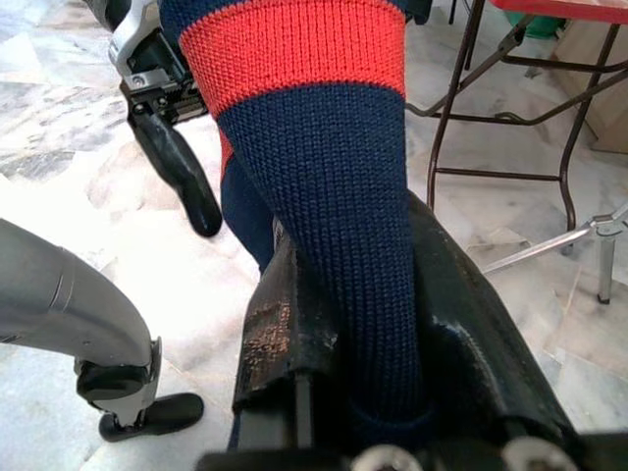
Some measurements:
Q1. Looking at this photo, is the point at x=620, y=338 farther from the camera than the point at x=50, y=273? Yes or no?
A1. Yes.

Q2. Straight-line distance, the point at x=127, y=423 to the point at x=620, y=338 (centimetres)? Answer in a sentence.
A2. The distance separating the point at x=127, y=423 and the point at x=620, y=338 is roughly 112.2 cm.

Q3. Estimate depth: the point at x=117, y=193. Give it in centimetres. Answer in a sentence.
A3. Measured from the camera, the point at x=117, y=193 is 105.4 cm away.

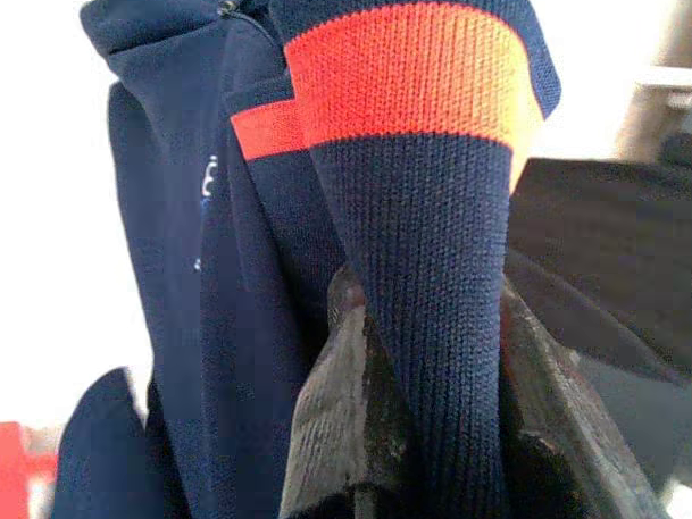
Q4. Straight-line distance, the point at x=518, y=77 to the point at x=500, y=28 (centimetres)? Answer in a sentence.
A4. The distance separating the point at x=518, y=77 and the point at x=500, y=28 is roughly 0.7 cm.

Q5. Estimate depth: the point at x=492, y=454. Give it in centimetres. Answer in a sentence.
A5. Measured from the camera, the point at x=492, y=454 is 5.8 cm away.

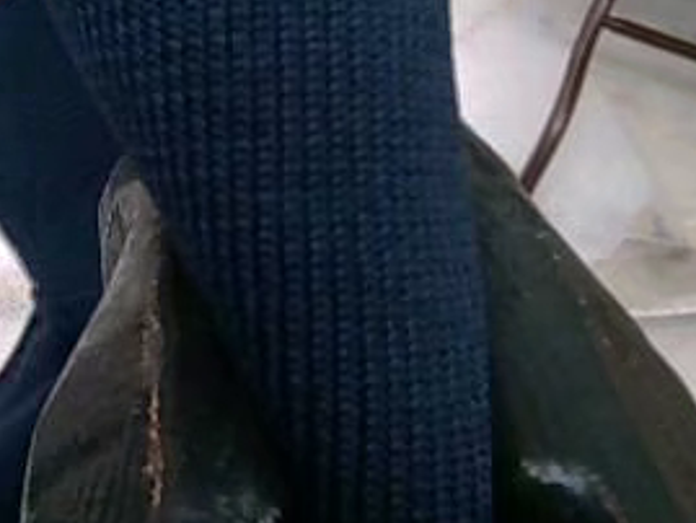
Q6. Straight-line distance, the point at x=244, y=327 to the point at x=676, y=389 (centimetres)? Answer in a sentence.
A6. The distance separating the point at x=244, y=327 and the point at x=676, y=389 is roughly 2.7 cm.

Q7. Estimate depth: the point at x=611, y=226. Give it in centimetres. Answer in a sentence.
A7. Measured from the camera, the point at x=611, y=226 is 112.2 cm away.

